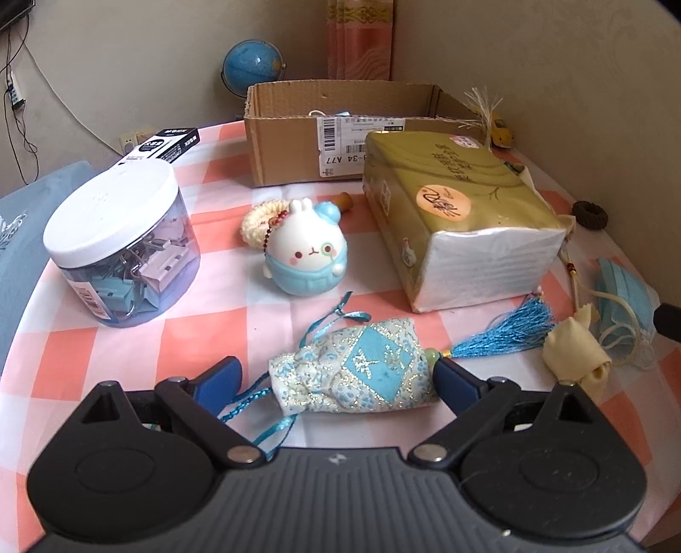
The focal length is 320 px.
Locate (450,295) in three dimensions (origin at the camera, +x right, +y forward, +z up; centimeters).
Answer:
(6.4, 17.1, -0.5)

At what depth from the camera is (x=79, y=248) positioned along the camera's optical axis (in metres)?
0.123

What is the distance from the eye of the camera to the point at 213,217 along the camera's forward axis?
247 mm

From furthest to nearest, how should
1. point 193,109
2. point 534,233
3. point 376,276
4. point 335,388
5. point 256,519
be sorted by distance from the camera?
point 193,109 → point 376,276 → point 534,233 → point 335,388 → point 256,519

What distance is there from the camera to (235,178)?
0.292 metres

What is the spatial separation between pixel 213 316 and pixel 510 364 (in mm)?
175

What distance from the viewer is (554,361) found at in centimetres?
14.4

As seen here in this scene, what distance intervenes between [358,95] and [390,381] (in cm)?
33.7

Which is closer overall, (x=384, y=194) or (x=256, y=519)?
(x=256, y=519)

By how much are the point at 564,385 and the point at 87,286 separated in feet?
0.739

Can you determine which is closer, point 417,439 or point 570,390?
point 570,390

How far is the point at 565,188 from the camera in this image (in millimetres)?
307

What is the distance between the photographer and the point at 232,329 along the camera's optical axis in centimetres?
17.3

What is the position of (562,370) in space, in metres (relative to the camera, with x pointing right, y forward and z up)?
(0.124, 0.139, -0.047)

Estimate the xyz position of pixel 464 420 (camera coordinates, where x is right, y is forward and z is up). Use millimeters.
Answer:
(33, 72, -35)

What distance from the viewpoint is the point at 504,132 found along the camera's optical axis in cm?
35.8

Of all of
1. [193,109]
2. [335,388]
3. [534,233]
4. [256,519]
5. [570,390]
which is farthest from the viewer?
[193,109]

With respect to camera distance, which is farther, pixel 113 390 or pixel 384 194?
pixel 384 194

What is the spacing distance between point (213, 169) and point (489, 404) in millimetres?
333

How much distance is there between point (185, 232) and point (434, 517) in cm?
19.8

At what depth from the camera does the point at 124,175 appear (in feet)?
0.552

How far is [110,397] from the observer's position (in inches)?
2.90

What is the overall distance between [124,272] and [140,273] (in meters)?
0.010
